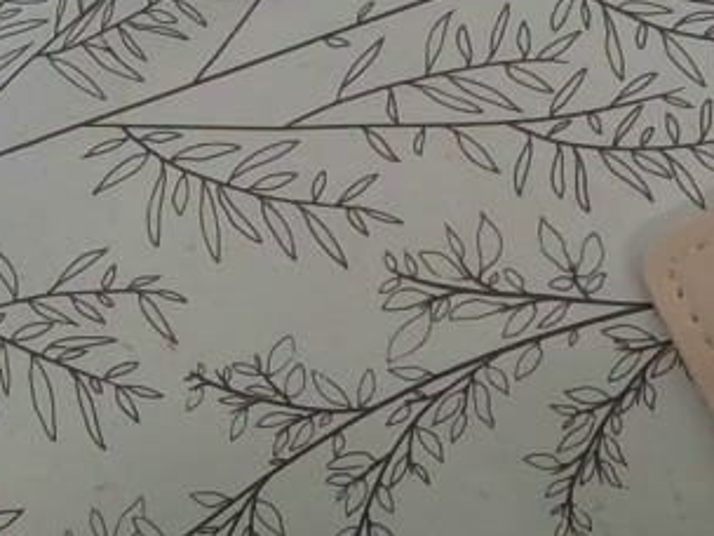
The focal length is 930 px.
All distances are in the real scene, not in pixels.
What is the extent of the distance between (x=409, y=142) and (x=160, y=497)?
0.052 metres

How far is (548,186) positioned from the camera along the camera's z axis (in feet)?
0.357

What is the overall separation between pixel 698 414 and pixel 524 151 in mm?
36

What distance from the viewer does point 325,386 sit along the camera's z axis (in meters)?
0.112

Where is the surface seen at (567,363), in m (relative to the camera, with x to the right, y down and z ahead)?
(0.024, 0.011, 0.106)

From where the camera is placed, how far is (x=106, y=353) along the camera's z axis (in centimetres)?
11.8

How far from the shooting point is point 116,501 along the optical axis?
115 mm

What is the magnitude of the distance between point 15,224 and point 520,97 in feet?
0.220

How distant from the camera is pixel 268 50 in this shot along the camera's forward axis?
118mm

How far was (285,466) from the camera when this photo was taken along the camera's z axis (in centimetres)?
11.2

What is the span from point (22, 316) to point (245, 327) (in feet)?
0.097

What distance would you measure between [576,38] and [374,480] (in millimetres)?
58

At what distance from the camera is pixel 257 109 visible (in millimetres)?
118

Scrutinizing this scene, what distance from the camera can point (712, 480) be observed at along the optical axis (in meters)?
0.102

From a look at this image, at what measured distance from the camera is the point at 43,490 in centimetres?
11.8

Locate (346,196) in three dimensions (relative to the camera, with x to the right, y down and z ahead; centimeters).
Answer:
(-0.1, -0.9, 11.4)

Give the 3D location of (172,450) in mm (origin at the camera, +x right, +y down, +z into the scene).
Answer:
(-22, 22, 115)

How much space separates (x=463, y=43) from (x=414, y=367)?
40mm
